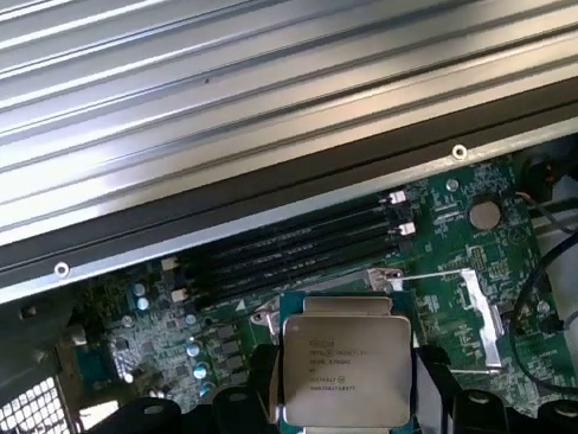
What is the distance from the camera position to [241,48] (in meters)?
0.334

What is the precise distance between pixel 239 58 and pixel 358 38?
86mm

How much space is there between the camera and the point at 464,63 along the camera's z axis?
0.325 metres

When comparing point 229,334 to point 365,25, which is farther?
point 365,25

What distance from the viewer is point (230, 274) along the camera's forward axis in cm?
30.5

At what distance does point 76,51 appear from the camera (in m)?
0.338

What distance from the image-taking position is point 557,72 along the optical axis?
321 mm

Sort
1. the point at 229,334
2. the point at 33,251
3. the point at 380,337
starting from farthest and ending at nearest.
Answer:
the point at 229,334 → the point at 33,251 → the point at 380,337

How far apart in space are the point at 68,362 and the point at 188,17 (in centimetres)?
24.4

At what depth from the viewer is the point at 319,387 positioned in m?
0.137

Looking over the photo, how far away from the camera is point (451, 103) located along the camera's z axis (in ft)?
1.064

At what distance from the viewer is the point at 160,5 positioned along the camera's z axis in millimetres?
336

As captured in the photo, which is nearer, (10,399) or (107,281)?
(10,399)

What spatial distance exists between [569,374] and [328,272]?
0.175 m

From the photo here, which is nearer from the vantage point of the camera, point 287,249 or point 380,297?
point 380,297

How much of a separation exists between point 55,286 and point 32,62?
0.245m

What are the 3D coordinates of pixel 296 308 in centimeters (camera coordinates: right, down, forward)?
(0.3, 3.0, 15.0)

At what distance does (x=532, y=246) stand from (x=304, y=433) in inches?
9.04

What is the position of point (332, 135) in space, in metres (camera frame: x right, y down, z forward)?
(0.031, -0.057, 0.329)

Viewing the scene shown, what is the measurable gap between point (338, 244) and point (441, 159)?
15.5 centimetres

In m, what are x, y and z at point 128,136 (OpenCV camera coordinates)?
(-0.113, -0.056, 0.335)

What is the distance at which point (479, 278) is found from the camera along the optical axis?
301mm

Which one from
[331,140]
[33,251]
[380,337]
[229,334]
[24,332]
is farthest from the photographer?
[331,140]
